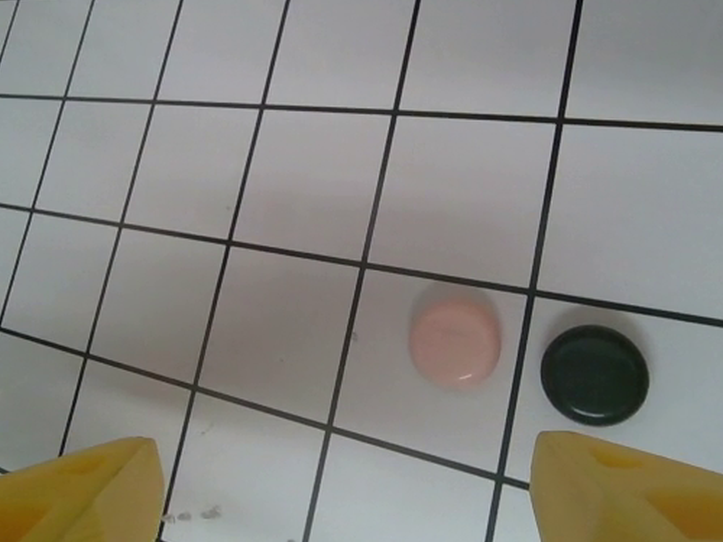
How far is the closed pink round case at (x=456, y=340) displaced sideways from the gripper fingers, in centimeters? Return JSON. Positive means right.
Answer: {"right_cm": 6.3}
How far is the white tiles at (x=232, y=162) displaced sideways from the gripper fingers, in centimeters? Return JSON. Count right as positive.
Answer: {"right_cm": -7.4}
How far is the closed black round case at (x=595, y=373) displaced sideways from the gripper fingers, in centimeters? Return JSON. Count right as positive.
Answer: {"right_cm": 12.5}
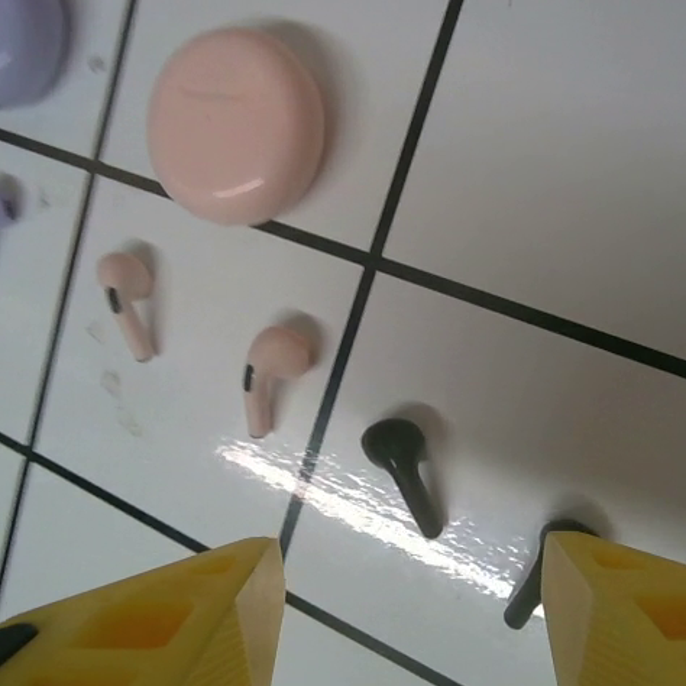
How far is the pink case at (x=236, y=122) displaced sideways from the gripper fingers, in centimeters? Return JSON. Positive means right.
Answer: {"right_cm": -4.3}
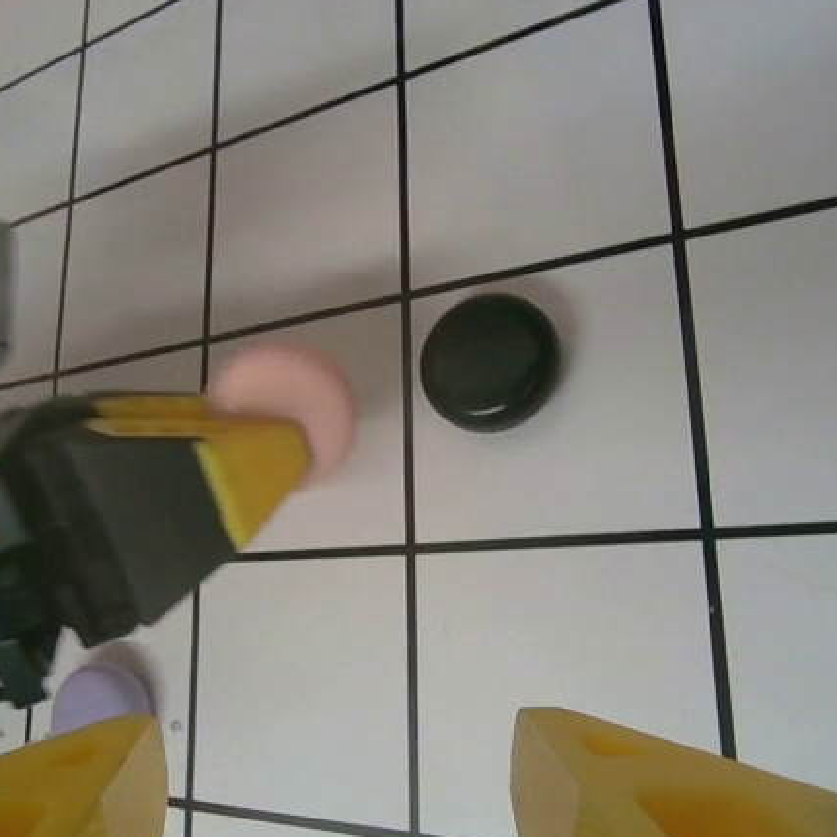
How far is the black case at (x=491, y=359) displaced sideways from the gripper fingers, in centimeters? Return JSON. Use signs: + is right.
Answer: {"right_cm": 5.6}
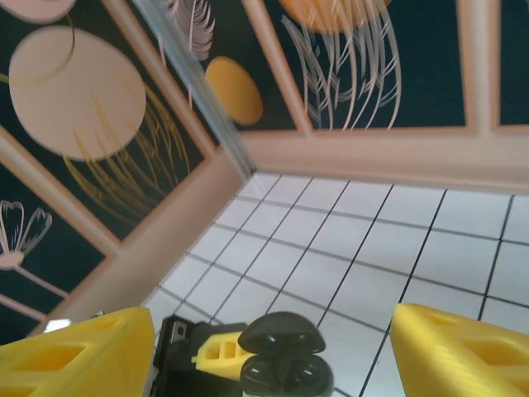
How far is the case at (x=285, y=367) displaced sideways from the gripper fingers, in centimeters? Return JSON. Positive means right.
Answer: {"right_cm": 0.9}
